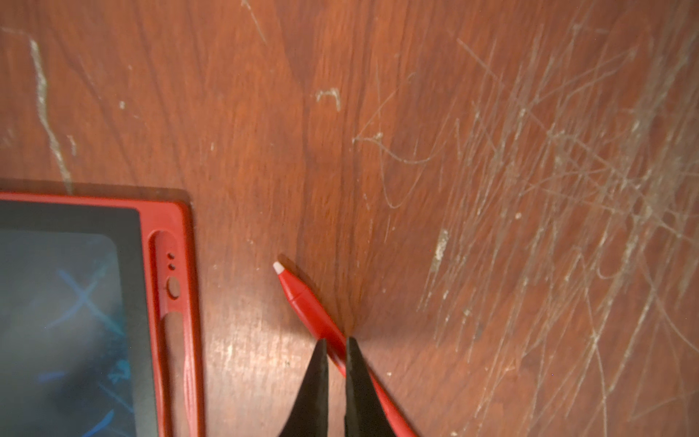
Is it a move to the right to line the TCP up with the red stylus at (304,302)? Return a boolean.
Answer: False
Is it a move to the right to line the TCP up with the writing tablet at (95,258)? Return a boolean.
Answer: False
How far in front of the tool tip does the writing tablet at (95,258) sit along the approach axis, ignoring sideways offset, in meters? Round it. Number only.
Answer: 0.01
